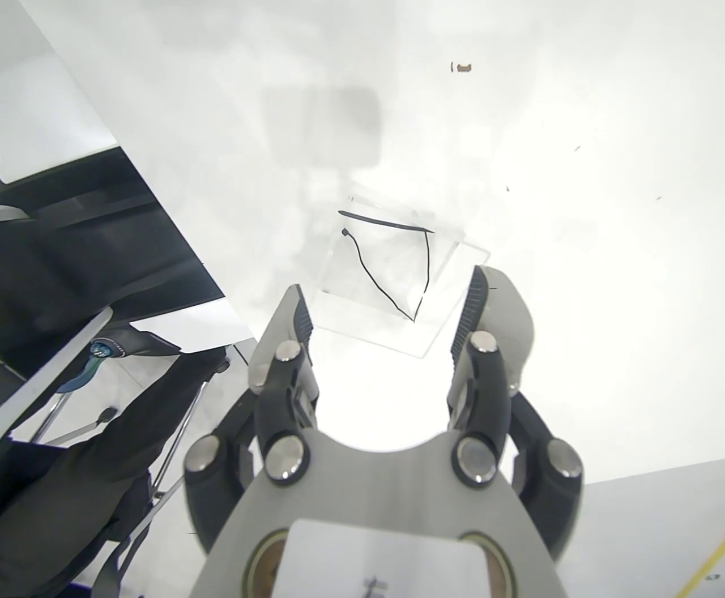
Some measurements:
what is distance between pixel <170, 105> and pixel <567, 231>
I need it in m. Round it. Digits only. 0.28
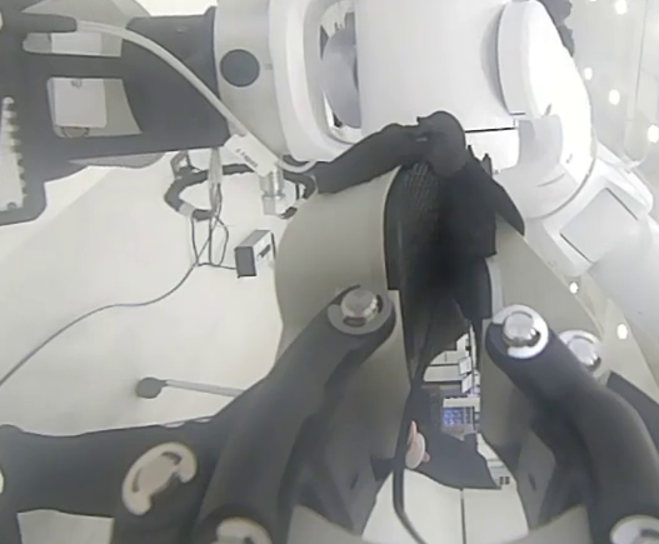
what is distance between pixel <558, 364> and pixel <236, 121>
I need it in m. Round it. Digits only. 0.19
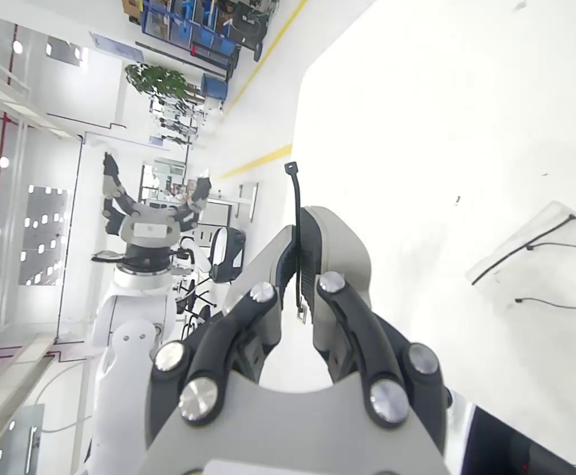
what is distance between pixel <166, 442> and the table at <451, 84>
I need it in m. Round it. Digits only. 0.41
